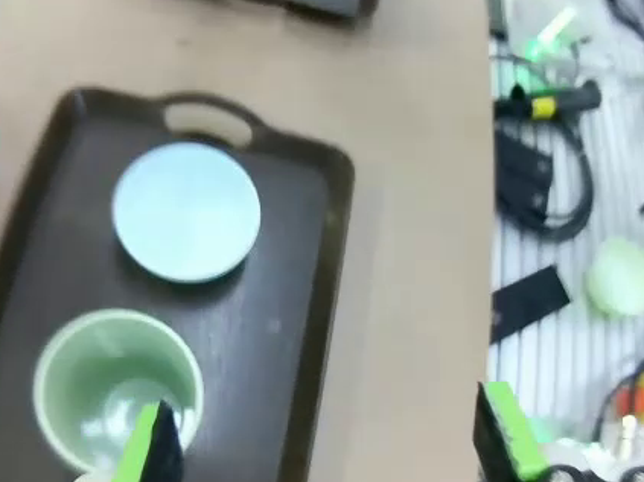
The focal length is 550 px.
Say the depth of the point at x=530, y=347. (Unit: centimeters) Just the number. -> 67.2
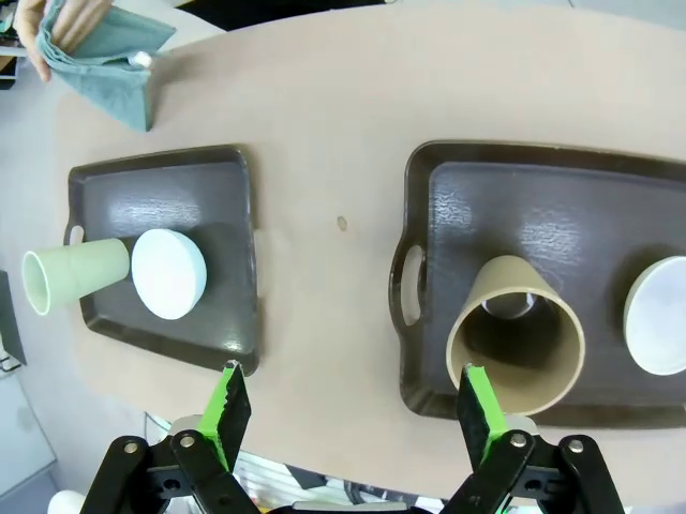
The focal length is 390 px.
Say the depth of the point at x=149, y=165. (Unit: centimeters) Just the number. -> 47.5
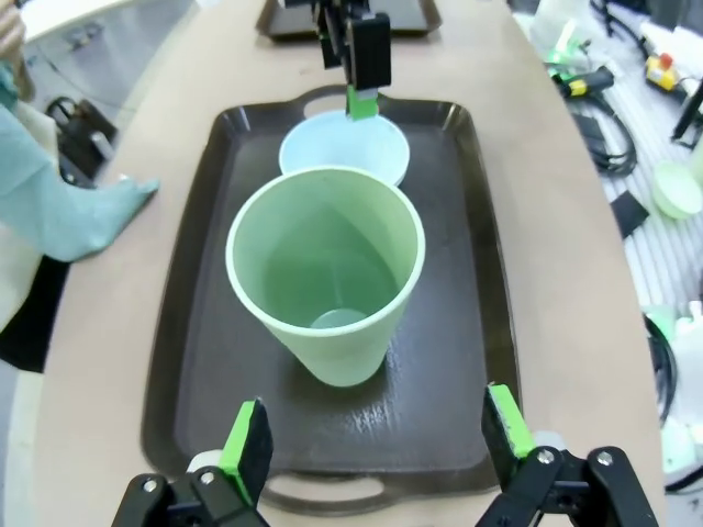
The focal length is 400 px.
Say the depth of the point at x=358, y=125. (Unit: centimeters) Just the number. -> 35.6
